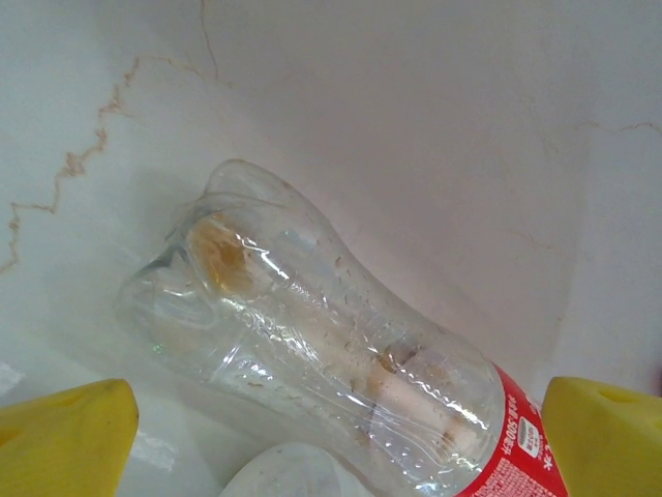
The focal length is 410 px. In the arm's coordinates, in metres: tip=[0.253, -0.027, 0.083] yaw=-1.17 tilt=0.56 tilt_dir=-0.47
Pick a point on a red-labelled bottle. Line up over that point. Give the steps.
Red-labelled bottle: pixel (341, 362)
Going straight down, the gripper lands at: (308, 370)
Offset right in the picture: about 0.011 m
Offset up in the picture: about 0.000 m
Picture right, in the arm's axes = (cos(yaw), sin(yaw)) = (cos(-1.17), sin(-1.17)) = (0.390, -0.921)
Picture up, in the arm's axes = (-sin(yaw), cos(yaw)) = (0.921, 0.390)
Move = offset right * picture right + offset up * picture up = 0.011 * (0.390, -0.921) + 0.000 * (0.921, 0.390) = (0.004, -0.010) m
Target = tip + move = (0.253, -0.027) + (0.004, -0.010) = (0.257, -0.037) m
Length of the move = sqrt(0.004^2 + (-0.010)^2) = 0.011 m
Lined up before moving (within 0.02 m)? 0.011 < 0.02, so yes
